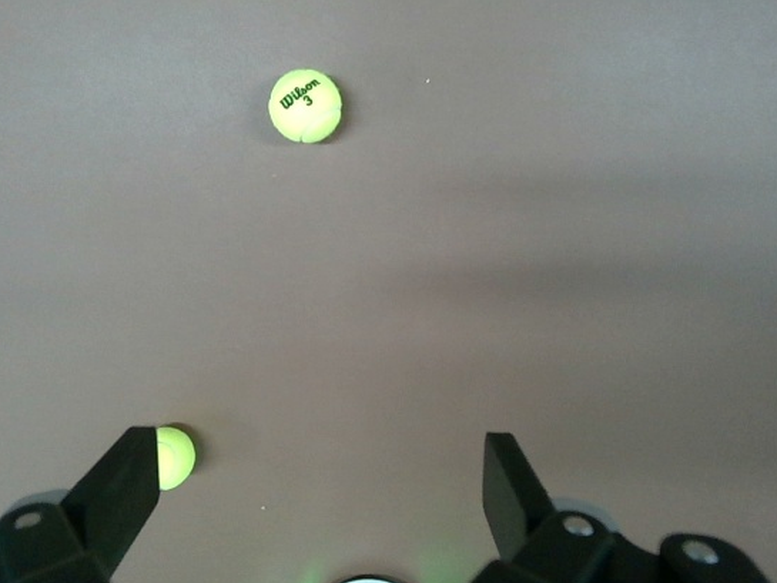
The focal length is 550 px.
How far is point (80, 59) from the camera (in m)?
0.556
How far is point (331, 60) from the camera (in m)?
0.550
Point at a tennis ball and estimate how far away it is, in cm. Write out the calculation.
Location: (305, 104)
Edges: (268, 105), (341, 105)
Apparent span = 341 - 268 = 73 px
True span: about 6.7 cm
Distance from the camera = focal length * true span / apparent span = 550 * 6.7 / 73 = 50.5 cm
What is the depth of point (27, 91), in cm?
56.5
